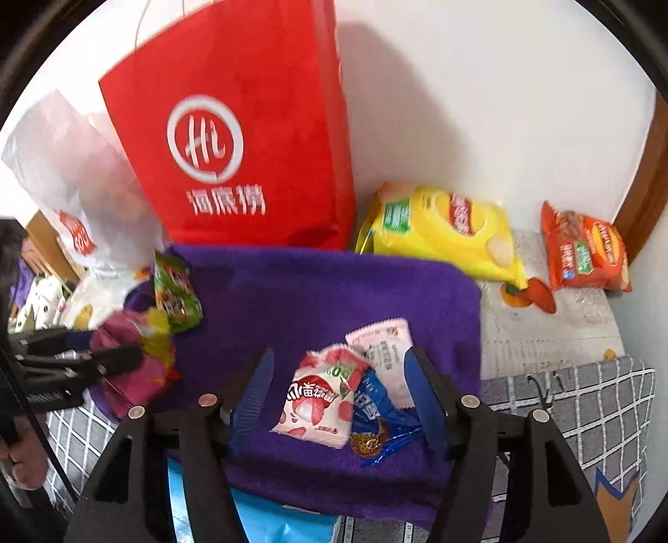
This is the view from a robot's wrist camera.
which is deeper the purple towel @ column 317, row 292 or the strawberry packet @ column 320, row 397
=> the purple towel
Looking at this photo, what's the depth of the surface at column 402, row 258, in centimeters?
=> 23.0 cm
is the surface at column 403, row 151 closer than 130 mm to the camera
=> no
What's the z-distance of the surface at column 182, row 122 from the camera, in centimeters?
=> 15.5 cm
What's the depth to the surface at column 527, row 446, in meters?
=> 0.049 m
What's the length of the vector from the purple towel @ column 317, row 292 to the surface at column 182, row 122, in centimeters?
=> 20.3 cm
